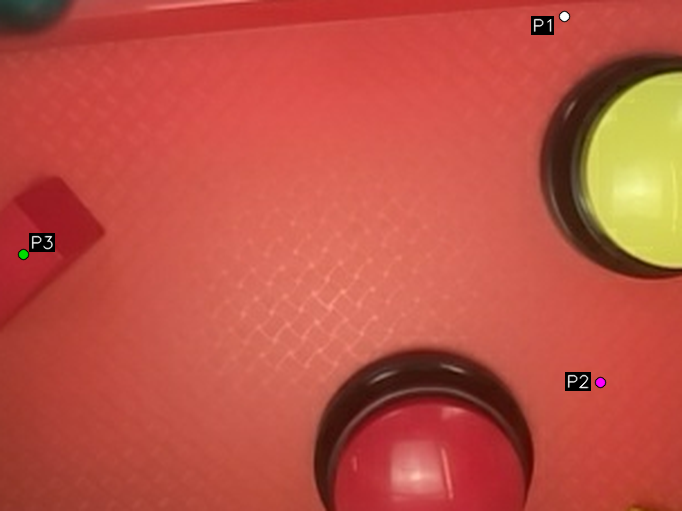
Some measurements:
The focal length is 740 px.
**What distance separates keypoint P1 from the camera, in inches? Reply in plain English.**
It's 12.2 inches away.

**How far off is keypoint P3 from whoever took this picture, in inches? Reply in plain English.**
Estimated at 12.4 inches.

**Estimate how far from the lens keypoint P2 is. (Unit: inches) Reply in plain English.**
Around 13.3 inches.

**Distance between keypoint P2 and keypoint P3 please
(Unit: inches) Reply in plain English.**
I'd say 10.2 inches.

